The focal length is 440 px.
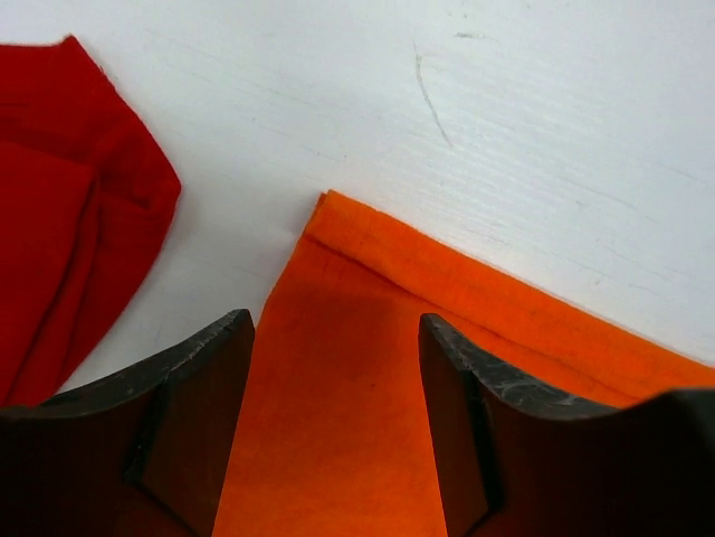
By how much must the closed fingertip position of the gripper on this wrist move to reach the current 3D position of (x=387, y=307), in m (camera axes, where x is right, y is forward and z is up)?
(0.021, 0.032, 0.003)

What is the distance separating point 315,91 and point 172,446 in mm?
146

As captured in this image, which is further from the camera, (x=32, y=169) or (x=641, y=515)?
(x=32, y=169)

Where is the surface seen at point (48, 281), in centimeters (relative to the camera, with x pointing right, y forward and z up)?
(-10.4, 15.0, -0.3)

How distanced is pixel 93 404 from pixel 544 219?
178 mm

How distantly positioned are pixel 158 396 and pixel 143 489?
16 mm

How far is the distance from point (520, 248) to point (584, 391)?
0.068 metres

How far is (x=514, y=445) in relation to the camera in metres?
0.062

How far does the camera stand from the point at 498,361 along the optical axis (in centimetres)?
9.9

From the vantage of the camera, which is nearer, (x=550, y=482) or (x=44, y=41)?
(x=550, y=482)

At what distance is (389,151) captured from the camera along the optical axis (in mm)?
183

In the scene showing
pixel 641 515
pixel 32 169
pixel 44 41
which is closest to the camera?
pixel 641 515

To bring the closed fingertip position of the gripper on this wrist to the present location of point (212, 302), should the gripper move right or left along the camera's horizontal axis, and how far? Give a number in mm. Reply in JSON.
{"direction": "left", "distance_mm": 50}

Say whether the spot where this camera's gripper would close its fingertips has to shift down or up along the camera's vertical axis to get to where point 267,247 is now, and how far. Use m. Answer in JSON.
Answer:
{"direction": "up", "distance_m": 0.027}

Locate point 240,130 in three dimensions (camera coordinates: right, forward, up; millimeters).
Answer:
(-44, 178, 58)

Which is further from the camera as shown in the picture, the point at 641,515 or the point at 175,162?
the point at 175,162

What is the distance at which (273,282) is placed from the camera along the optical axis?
0.179m

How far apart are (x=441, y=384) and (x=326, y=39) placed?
146 mm

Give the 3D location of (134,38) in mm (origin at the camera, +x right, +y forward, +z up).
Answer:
(-86, 174, 94)

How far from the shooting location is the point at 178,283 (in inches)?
6.94

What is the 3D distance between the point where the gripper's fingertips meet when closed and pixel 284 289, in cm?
3.7

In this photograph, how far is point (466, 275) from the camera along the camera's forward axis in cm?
18.3

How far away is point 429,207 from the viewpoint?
184 millimetres

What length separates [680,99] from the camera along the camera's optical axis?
19.3cm

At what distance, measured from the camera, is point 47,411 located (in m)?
0.065

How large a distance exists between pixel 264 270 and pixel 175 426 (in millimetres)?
96

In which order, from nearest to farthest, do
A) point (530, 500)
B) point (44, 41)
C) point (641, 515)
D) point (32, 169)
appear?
point (641, 515) < point (530, 500) < point (32, 169) < point (44, 41)
